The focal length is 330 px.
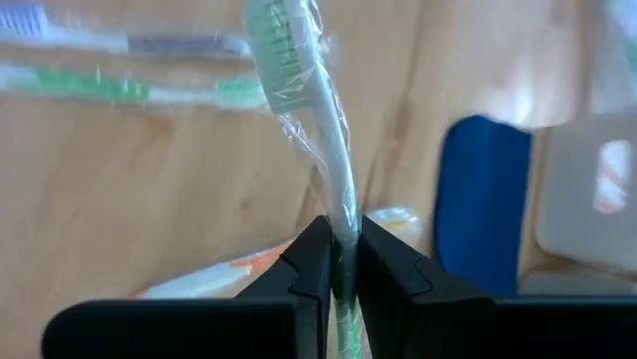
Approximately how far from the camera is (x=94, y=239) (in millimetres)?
169

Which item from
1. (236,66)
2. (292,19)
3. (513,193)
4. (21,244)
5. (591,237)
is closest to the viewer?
(292,19)

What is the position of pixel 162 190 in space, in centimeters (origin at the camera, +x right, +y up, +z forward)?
(-8.8, -0.6, 18.3)

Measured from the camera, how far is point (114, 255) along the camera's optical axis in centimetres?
17.2

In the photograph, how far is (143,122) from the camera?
18.0cm

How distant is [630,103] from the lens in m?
0.36

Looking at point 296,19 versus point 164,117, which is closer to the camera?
point 296,19

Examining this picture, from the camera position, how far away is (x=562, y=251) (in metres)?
0.28

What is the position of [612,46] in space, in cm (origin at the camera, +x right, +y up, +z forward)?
(32.2, 14.5, 35.5)

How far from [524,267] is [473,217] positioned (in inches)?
3.06

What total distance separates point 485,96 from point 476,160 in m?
0.06

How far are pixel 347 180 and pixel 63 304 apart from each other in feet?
0.55

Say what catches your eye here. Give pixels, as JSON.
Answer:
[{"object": "toothbrush", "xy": [297, 109]}]

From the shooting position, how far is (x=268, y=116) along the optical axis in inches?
8.19

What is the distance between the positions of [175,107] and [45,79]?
0.06 metres

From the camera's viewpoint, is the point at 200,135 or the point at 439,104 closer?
the point at 200,135

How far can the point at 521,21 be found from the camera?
0.998ft

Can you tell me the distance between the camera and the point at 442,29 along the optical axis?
0.27 meters
